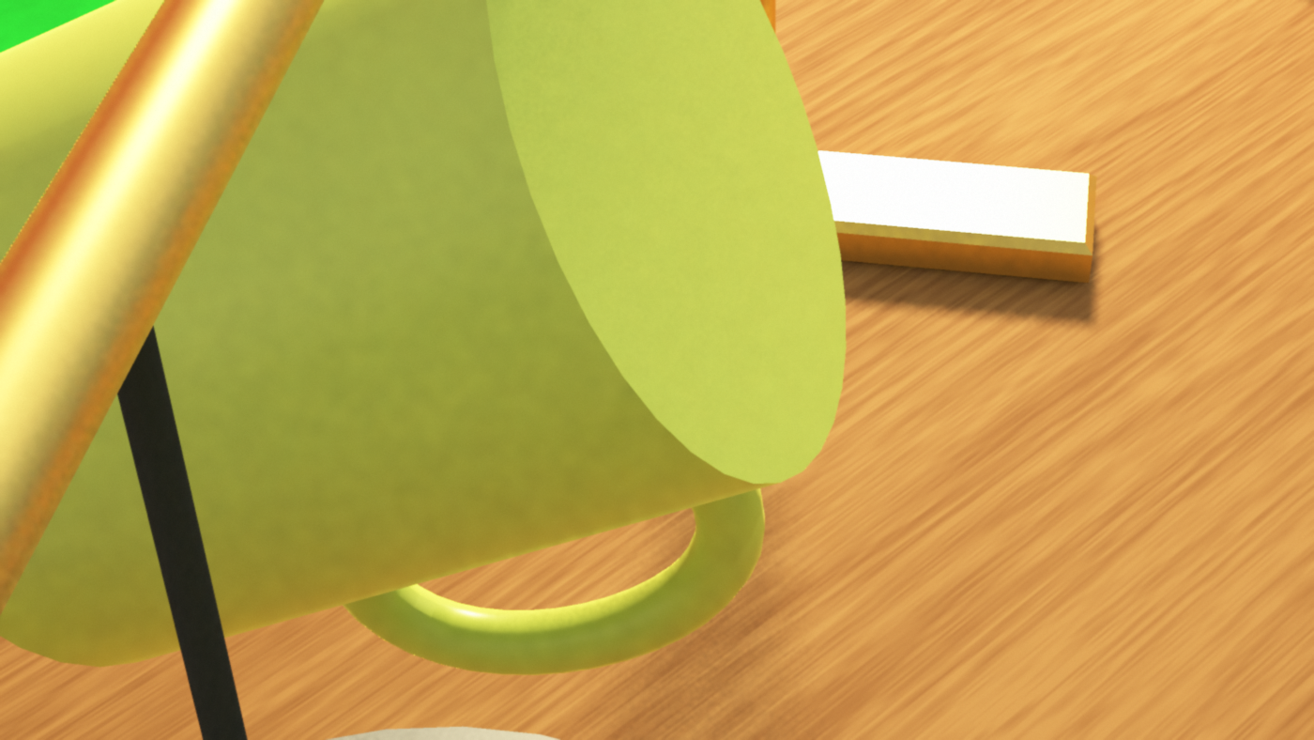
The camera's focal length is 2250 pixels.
The spot at x=355, y=317 is at a depth of 25.1 centimeters.
Of the spot at x=81, y=199 and the mug at x=460, y=325, the more distant from the viewpoint is the mug at x=460, y=325.
Seen from the camera, the spot at x=692, y=575 lies further off than the spot at x=467, y=555 by about 4.3 centimeters.
The spot at x=340, y=612 and the mug at x=460, y=325 are 21.0 centimeters apart.
Of the spot at x=389, y=179 and the spot at x=781, y=223, the one in front from the camera's view is the spot at x=389, y=179.
The spot at x=340, y=612 has a depth from the camera of 44.6 centimeters.
